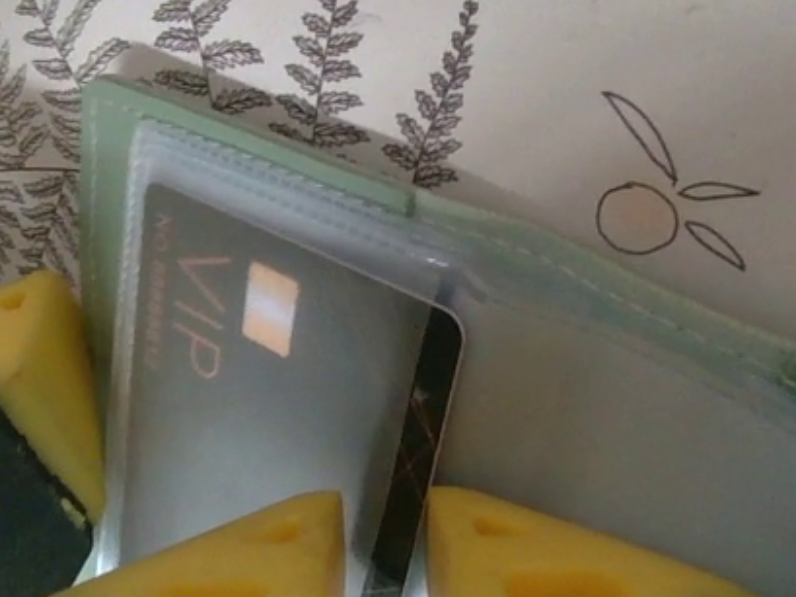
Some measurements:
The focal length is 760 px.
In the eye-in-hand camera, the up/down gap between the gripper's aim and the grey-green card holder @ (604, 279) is 3 cm up.
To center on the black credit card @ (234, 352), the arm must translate left.
